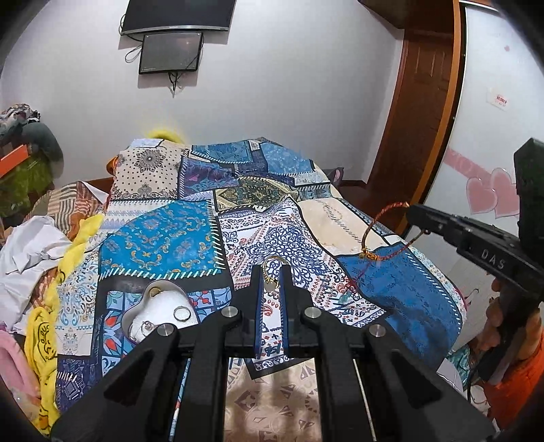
[request] From the viewpoint of this shot, is the heart-shaped tin at x=160, y=315 under 0.1m away?
(a) No
(b) Yes
[reply] a
[request] Less than 0.7m from the camera: is that where the bed at x=190, y=238 is?
(a) Yes
(b) No
[reply] a
[request] Which of the two, the spot at x=150, y=71 or the spot at x=339, y=55, is further from the camera?
(a) the spot at x=339, y=55
(b) the spot at x=150, y=71
[reply] a
[request] From this vantage point, how far off is the spot at x=401, y=322?
(a) 0.194m
(b) 0.447m
(c) 0.294m
(d) 0.679m
[reply] a
